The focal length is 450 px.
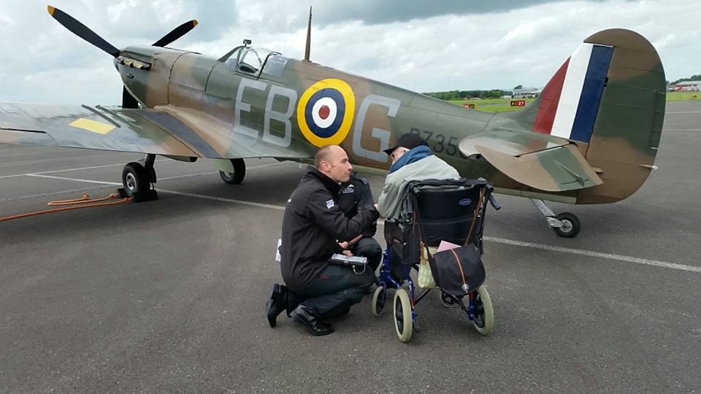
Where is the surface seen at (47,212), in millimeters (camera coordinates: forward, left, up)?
(7090, 4742, -246)

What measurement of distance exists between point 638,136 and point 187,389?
4878 mm

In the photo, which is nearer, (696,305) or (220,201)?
(696,305)

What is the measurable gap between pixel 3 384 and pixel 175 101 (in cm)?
702

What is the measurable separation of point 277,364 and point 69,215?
5630 millimetres

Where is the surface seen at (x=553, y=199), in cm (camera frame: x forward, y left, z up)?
(509, -229, -3)

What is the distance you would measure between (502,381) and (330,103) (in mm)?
5108

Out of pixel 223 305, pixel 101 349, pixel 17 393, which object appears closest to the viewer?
pixel 17 393

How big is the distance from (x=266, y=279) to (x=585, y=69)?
13.2 ft

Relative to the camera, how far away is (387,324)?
3369 millimetres

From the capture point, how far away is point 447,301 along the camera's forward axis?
3.60 meters

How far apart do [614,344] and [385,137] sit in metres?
4.02

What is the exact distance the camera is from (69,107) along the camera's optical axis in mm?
7898

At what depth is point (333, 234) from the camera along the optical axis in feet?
9.98

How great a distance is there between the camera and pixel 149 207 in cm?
739

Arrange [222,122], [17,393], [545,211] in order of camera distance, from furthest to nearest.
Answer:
[222,122] > [545,211] > [17,393]

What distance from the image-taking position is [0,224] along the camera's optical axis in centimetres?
651

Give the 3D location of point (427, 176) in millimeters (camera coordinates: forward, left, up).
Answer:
(3035, -517, 140)

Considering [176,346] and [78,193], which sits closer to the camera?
[176,346]

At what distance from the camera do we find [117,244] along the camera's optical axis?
548 centimetres

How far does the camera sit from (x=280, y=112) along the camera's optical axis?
24.5ft

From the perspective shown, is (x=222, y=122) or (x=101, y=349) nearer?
(x=101, y=349)

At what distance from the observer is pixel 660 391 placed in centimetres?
248
